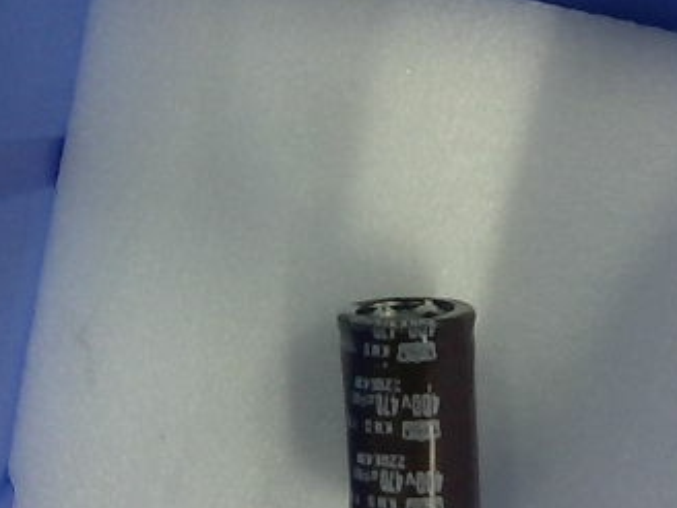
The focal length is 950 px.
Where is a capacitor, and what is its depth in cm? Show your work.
Position in the image: (407, 345)
Endpoints: (347, 430), (475, 428)
Apparent span = √((475 − 347)² + (430 − 428)²) = 128 px
Real span ≈ 2.9 cm
Depth = focal length × real span ÷ apparent span = 950 × 2.9 ÷ 128 = 21.5 cm
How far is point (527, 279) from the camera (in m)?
0.230
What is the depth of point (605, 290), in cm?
23.0
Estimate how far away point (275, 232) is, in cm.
22.8
